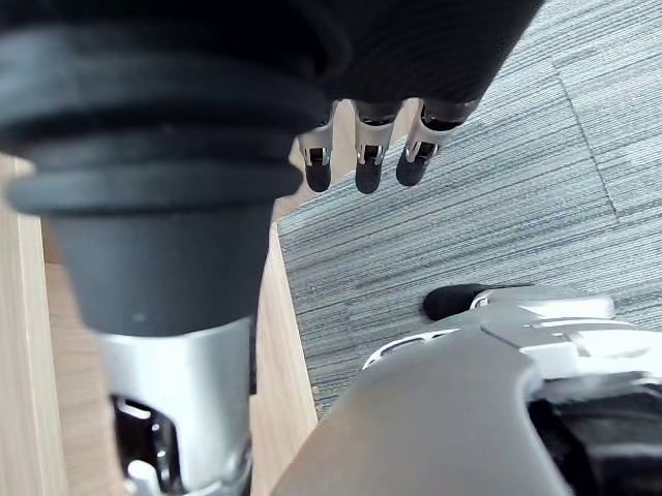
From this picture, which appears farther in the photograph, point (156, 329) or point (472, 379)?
point (472, 379)

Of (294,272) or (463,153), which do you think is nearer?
(463,153)

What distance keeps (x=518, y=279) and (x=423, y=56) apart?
57.5 cm

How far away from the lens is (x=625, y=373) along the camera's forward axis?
7.4cm

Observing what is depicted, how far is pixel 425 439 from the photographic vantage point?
0.213 ft

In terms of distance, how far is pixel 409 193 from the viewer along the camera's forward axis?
624 millimetres

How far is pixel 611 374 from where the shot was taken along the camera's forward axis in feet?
0.24

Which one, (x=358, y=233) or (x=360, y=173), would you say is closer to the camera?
(x=360, y=173)

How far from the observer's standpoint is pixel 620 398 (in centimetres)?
6.8

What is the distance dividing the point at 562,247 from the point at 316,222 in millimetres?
454

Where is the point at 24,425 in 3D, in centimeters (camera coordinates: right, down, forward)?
(-23.3, 13.0, 23.7)

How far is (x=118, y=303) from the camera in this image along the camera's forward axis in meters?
0.05

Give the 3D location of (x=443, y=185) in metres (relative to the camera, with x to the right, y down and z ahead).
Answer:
(0.233, -0.143, 0.601)

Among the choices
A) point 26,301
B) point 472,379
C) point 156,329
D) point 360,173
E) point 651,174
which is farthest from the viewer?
point 651,174

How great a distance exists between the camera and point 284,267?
2.321 feet

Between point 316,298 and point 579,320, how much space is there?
1.901ft

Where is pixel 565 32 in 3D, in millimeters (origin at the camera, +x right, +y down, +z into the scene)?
(441, -412, 554)

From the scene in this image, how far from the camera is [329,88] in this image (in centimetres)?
6.7

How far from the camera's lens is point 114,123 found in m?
0.04

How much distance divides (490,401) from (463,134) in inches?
25.16

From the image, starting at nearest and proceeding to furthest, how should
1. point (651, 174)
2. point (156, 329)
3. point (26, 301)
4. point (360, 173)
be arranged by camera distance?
point (156, 329), point (360, 173), point (26, 301), point (651, 174)

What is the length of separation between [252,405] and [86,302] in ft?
2.14

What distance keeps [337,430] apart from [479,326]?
7.2cm
